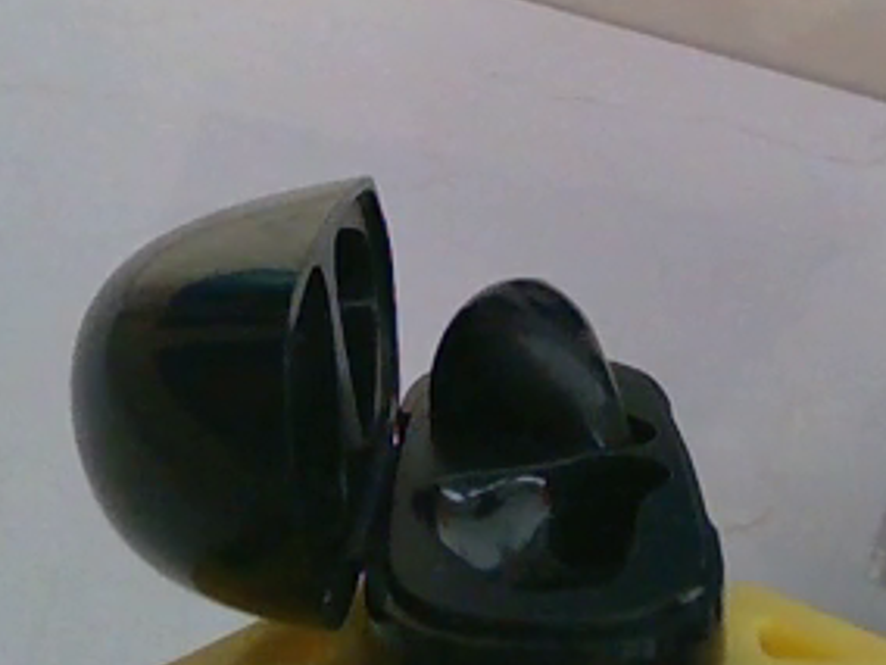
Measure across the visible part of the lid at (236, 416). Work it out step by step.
Physical size ≈ 2.4 cm
Edge pixels: (227, 213), (245, 606)
Size in the image = √((245 − 227)² + (606 − 213)²) = 393 px
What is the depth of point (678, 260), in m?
0.47
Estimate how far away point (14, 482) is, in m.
0.28
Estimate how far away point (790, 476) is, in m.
0.40
